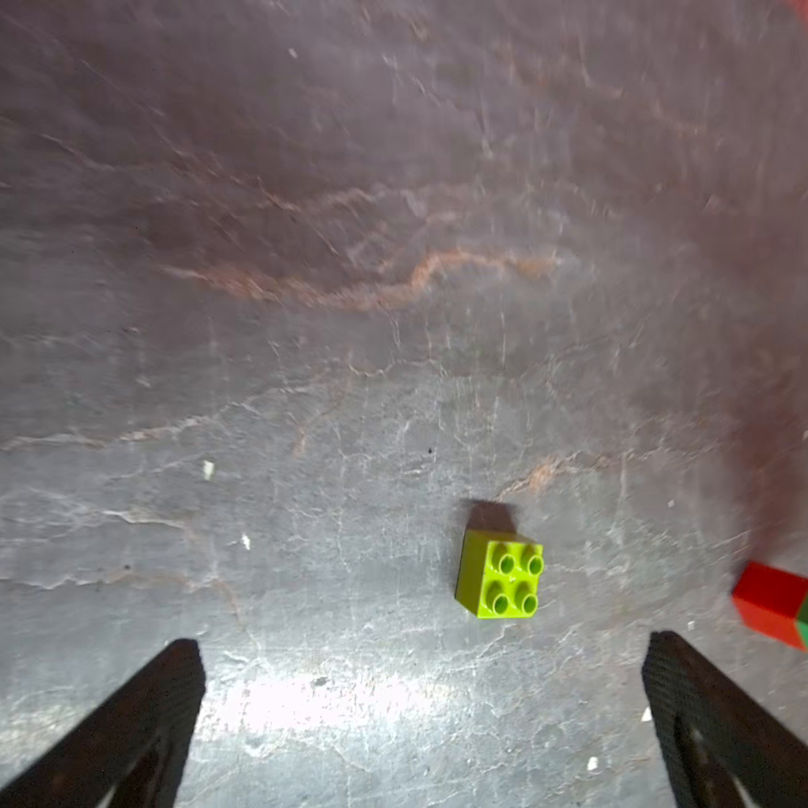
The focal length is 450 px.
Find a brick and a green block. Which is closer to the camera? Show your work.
Brick: pixel (768, 593), depth: about 30.1 cm
Green block: pixel (503, 562), depth: about 20.0 cm
Depths: 20.0 < 30.1
Closer: green block
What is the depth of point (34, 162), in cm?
13.9
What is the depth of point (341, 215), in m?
0.183
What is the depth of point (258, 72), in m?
0.168
